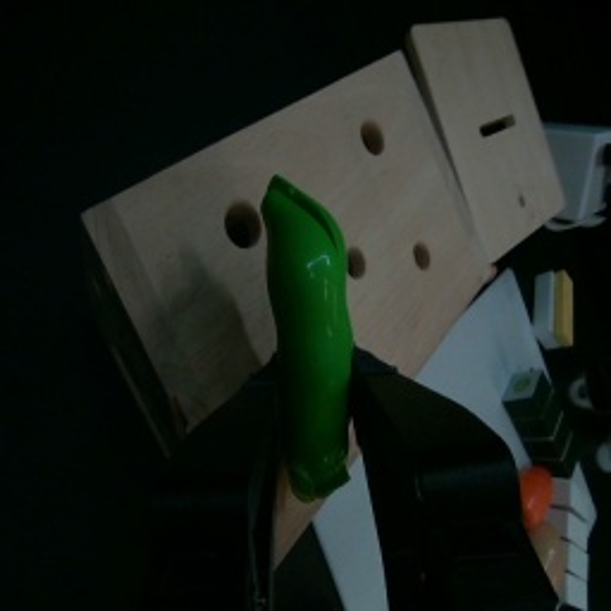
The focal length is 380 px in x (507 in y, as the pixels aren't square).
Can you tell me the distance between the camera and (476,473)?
0.07 metres

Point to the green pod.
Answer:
(311, 335)
